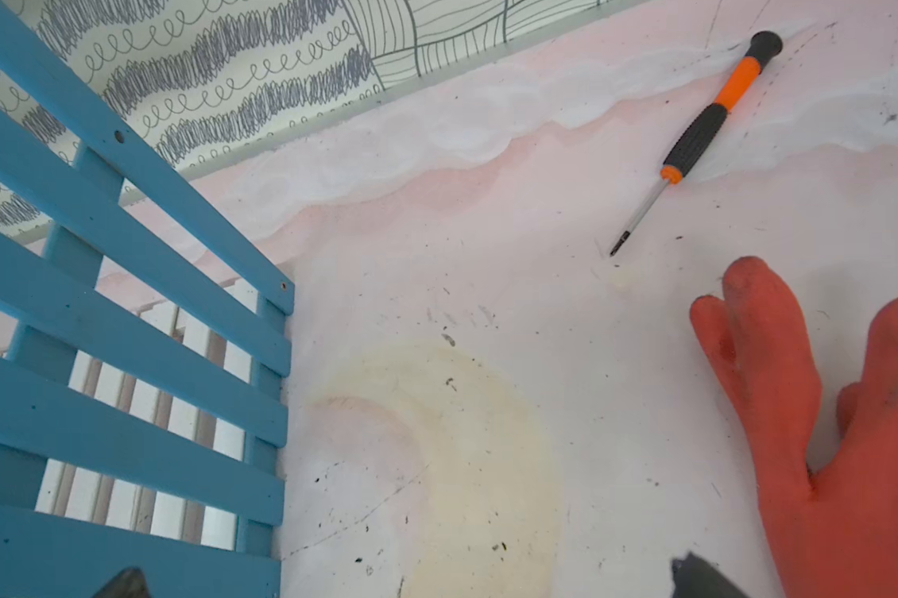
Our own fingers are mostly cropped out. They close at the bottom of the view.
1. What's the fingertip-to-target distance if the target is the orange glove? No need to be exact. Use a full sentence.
Measured at the fingertips, my distance to the orange glove is 6 inches.
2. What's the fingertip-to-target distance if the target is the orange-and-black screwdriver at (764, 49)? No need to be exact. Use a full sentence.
Measured at the fingertips, my distance to the orange-and-black screwdriver is 12 inches.
